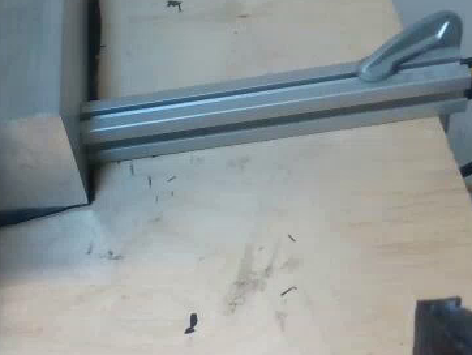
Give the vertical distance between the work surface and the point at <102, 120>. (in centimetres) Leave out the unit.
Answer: 2.7
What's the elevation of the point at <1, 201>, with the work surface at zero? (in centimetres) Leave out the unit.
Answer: 1.7
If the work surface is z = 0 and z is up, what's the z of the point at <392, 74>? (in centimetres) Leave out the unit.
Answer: 2.3
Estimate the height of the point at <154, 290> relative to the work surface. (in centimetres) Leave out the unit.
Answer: 0.0
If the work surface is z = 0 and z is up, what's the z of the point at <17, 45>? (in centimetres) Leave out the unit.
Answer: 7.8
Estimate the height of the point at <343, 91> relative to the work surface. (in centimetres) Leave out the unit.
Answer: 2.5
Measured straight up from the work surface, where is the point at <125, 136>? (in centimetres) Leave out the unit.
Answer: 2.0
